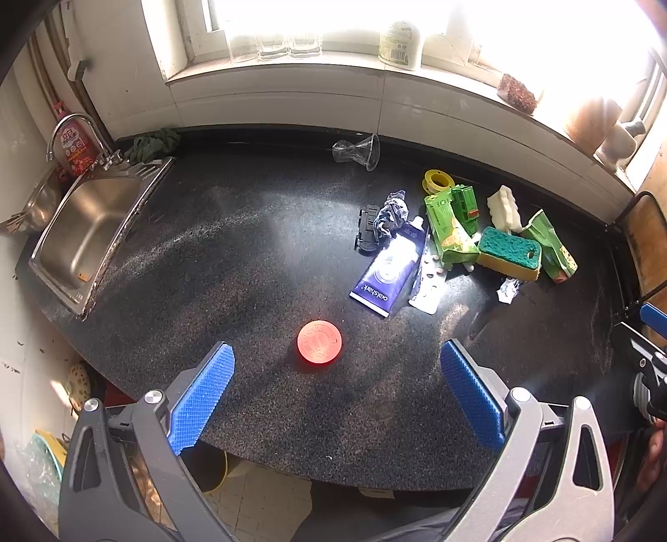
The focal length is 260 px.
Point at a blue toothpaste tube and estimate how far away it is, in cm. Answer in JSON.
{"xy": [378, 288], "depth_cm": 32.1}
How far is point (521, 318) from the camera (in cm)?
30.6
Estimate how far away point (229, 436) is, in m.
0.237
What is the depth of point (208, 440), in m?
0.231
